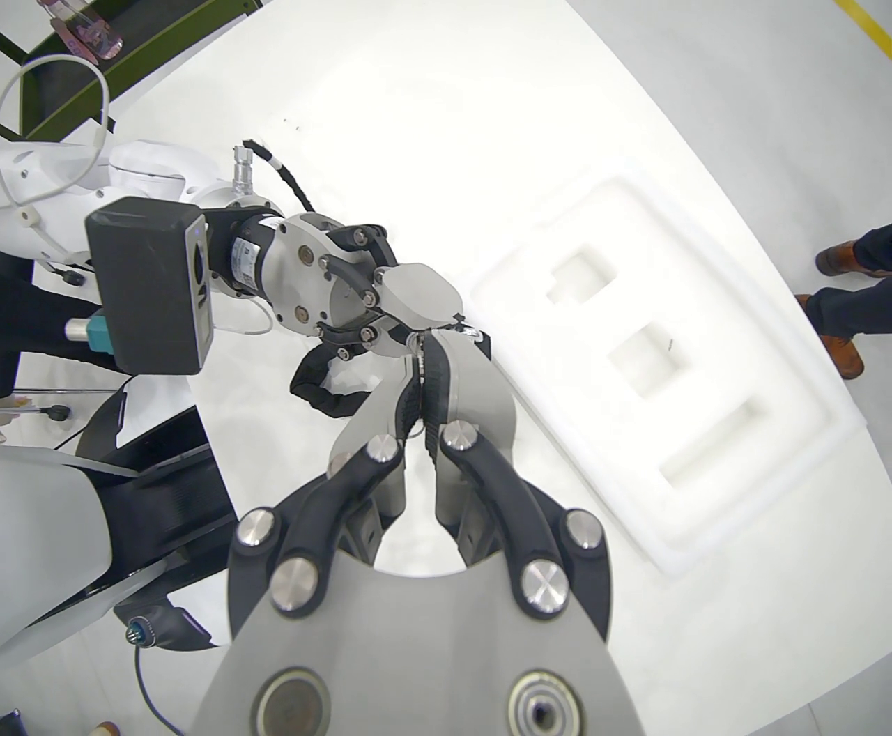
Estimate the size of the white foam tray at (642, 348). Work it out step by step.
Real size ≈ 29.9 cm
Edges: (536, 215), (772, 501)
Size in pixels = √((772 - 536)² + (501 - 215)²) = 371 px
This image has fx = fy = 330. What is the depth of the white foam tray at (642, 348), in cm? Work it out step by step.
Distance from the camera = focal length · real size / size in pixels = 330 · 29.9 / 371 = 26.6 cm
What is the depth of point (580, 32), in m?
0.328
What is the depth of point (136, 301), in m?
0.118
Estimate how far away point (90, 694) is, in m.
1.069
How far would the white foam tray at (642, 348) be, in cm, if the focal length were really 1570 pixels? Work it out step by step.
Distance from the camera = focal length · real size / size in pixels = 1570 · 29.9 / 371 = 126.5 cm
